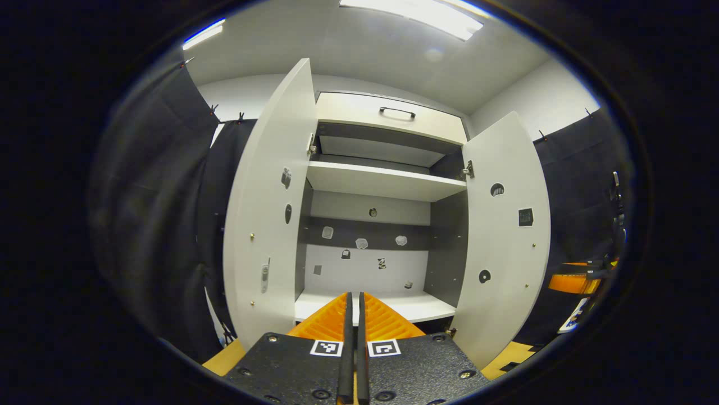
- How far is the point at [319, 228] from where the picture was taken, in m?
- 0.66 m
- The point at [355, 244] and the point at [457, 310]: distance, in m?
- 0.45 m
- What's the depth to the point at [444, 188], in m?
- 0.49 m
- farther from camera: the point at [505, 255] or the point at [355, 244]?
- The point at [355, 244]
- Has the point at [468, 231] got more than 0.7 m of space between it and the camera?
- No
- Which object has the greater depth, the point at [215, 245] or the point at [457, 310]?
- The point at [215, 245]
